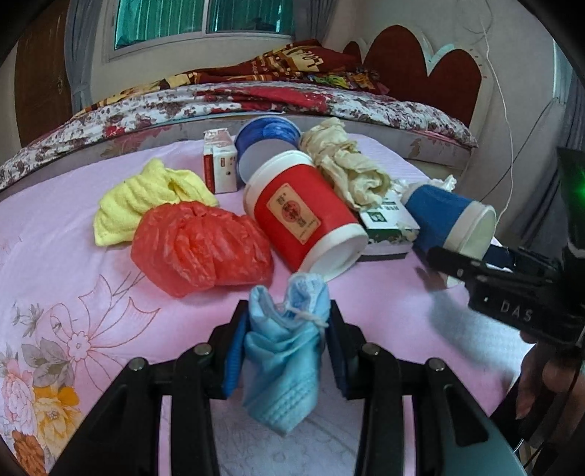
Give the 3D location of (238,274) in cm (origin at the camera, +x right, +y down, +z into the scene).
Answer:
(-3.3, 2.3, 13.7)

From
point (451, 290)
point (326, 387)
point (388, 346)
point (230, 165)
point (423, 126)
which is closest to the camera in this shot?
point (326, 387)

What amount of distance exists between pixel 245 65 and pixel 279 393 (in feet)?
5.507

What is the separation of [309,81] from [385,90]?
50.4 cm

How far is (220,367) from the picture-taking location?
65mm

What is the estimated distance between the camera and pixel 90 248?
0.162 meters

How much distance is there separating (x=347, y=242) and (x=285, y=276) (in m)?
0.055

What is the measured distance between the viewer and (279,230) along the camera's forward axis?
151 mm

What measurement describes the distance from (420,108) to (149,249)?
90.9 centimetres

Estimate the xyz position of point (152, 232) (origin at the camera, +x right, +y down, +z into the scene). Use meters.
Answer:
(-0.088, -0.004, 0.123)

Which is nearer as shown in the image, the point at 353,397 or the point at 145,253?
the point at 353,397

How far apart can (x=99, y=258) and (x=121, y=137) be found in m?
0.382

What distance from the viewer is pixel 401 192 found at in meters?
0.247

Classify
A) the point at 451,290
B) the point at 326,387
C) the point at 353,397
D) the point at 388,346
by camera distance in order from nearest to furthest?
the point at 353,397, the point at 326,387, the point at 388,346, the point at 451,290

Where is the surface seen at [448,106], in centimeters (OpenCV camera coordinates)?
(78.3, -66.7, 79.4)

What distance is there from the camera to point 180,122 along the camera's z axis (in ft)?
1.338

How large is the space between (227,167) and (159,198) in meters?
0.082

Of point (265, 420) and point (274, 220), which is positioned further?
point (274, 220)

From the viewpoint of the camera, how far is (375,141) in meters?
0.479

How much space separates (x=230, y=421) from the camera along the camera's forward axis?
3.44 inches

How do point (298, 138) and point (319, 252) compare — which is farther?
point (298, 138)

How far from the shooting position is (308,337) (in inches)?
3.40

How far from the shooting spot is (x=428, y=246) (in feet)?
0.550
